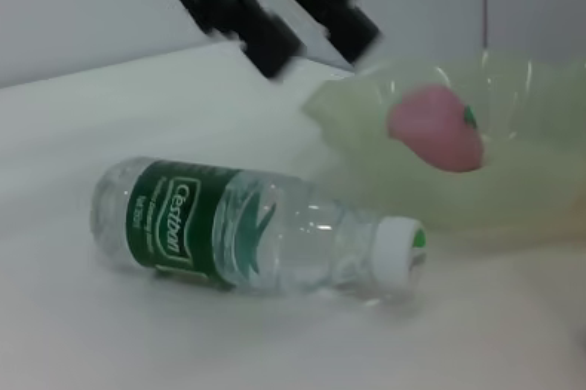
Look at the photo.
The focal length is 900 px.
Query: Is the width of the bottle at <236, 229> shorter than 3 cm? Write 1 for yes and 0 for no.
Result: 0
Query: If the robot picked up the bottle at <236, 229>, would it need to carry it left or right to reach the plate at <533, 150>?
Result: right
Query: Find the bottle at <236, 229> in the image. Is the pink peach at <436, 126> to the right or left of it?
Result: right
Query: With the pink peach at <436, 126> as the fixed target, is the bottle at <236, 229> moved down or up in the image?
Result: up
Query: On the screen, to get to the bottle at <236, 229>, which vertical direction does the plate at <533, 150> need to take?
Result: down
